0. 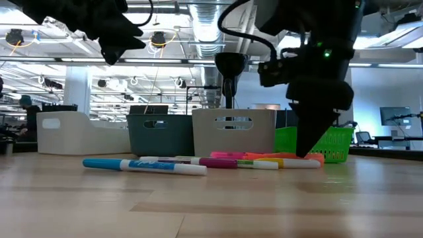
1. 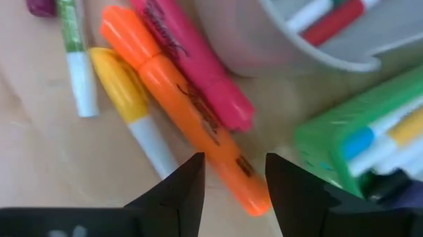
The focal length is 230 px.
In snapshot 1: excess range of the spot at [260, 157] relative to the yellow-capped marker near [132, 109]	23 mm
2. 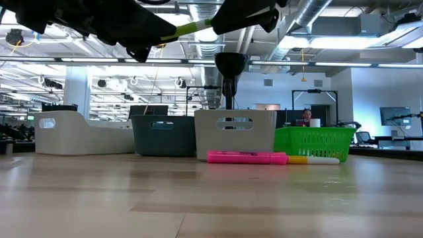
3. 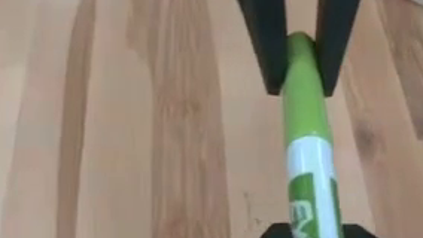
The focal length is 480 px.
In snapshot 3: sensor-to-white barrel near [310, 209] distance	98 mm
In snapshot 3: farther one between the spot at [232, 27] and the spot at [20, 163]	the spot at [232, 27]
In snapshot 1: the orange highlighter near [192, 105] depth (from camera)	106 mm
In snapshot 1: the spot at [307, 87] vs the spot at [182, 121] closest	the spot at [182, 121]
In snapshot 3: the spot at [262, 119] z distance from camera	324 mm
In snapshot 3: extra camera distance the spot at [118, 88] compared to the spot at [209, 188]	45 mm
